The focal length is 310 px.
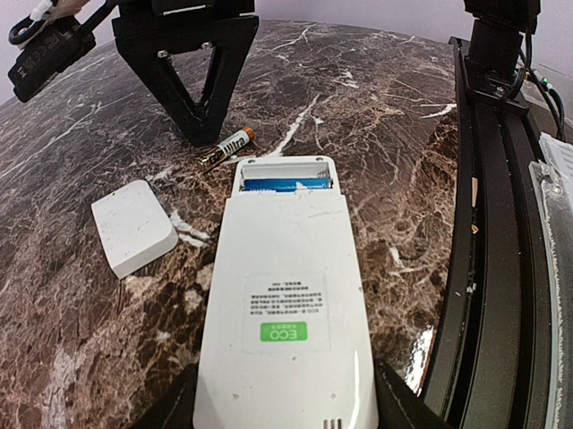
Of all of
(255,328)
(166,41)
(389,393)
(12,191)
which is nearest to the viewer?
(389,393)

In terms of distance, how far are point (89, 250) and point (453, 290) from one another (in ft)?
0.588

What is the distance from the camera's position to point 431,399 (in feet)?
0.284

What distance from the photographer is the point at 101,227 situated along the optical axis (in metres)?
0.138

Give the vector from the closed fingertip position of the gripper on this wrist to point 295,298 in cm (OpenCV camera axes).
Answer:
(0.3, -2.6, 0.8)

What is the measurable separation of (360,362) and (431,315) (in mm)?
46

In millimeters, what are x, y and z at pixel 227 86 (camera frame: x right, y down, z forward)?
(-26, -67, 147)

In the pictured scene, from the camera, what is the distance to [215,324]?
0.314 ft

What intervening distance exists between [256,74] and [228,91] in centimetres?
15.8

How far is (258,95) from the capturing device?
0.251 metres

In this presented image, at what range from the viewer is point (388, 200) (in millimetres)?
156

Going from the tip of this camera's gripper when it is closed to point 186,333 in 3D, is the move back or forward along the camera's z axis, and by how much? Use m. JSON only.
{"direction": "forward", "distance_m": 0.019}

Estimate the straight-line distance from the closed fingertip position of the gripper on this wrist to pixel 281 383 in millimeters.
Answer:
13

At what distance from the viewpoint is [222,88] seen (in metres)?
0.147

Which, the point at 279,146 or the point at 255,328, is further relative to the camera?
the point at 279,146

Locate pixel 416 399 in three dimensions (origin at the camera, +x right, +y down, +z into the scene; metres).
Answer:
(0.036, 0.047, 0.064)

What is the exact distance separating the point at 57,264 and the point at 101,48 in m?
0.608

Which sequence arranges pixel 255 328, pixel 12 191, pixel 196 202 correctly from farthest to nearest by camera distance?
1. pixel 12 191
2. pixel 196 202
3. pixel 255 328

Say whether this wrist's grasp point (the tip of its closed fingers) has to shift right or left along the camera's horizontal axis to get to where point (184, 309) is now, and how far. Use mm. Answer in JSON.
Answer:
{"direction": "left", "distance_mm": 41}

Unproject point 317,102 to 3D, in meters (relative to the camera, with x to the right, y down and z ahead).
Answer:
(0.031, -0.092, 0.236)

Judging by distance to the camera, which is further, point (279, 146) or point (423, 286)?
point (279, 146)

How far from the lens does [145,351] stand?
0.347 feet

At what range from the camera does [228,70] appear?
0.457 feet

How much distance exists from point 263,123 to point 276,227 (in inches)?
4.57

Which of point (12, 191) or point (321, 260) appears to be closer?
point (321, 260)

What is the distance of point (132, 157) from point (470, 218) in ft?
0.714

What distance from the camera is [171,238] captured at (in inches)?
5.41
